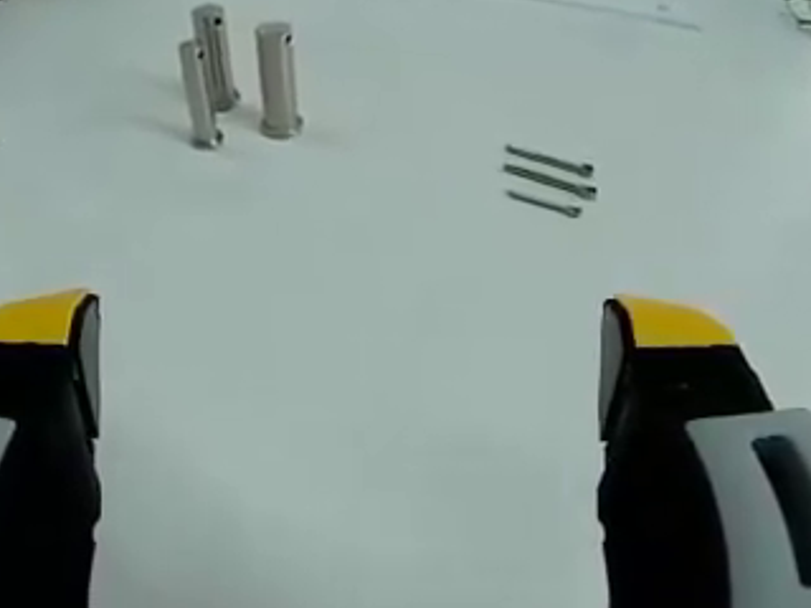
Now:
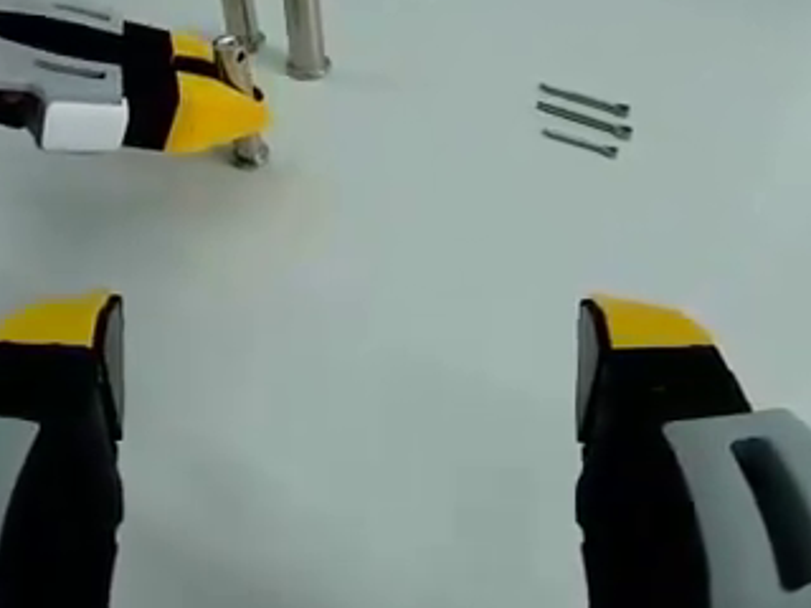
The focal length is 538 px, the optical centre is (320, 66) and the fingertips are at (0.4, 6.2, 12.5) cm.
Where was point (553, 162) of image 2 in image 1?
[519, 223]
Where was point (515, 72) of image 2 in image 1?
[482, 133]
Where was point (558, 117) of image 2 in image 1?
[524, 179]
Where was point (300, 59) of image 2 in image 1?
[273, 119]
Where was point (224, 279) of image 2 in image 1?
[198, 332]
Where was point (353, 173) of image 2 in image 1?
[323, 233]
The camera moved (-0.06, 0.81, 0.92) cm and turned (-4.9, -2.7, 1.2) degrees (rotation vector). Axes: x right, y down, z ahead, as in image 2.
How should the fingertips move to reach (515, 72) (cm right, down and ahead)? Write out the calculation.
Match in image 1: (482, 133)
Lens distortion: too large to triangulate
Estimated depth ~ 29.0 cm
Right of the camera ~ 11.0 cm
Down from the camera ~ 0.3 cm
Offset = (right, down, depth) - fingertips = (11.0, 0.3, 29.0) - (0.4, 6.2, 12.5) = (10.6, -5.9, 16.5) cm
Would the fingertips close on that exact spot? no
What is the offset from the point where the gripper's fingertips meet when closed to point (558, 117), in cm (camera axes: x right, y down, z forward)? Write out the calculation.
Match in image 1: (524, 179)
Lens distortion: too large to triangulate
Estimated depth ~ 25.3 cm
Right of the camera ~ 12.1 cm
Down from the camera ~ 2.6 cm
Offset = (right, down, depth) - fingertips = (12.1, 2.6, 25.3) - (0.4, 6.2, 12.5) = (11.7, -3.6, 12.8) cm
Would the fingertips close on that exact spot? no
